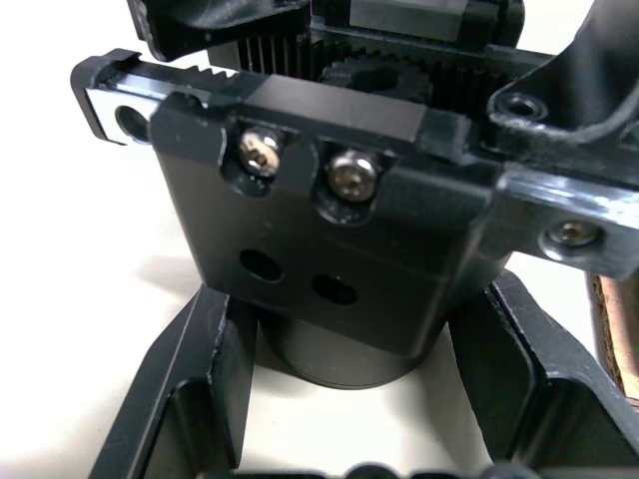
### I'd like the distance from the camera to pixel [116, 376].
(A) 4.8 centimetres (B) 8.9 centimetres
B

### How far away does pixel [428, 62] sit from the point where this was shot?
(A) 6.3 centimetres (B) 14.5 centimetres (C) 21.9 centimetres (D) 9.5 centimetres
A

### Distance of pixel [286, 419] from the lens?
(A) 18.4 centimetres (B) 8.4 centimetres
B

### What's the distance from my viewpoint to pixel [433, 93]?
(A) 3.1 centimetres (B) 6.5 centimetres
B

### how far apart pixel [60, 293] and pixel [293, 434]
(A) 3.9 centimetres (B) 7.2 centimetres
B

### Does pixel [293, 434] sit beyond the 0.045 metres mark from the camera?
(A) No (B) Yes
B

